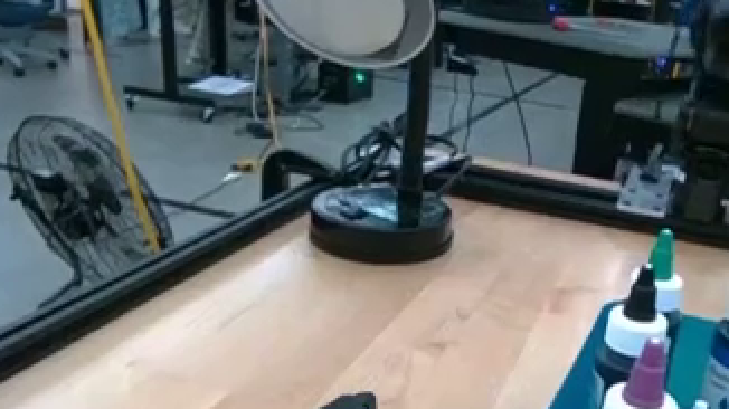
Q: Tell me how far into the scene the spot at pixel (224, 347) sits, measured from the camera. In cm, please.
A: 49.3 centimeters
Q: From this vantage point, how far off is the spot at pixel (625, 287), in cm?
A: 59.5 centimeters
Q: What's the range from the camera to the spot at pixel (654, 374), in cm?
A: 26.5 centimeters
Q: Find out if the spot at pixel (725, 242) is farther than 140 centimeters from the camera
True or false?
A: false
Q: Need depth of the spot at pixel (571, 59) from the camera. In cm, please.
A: 116.6 centimeters
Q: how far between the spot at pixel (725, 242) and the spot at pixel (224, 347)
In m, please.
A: 0.497 meters
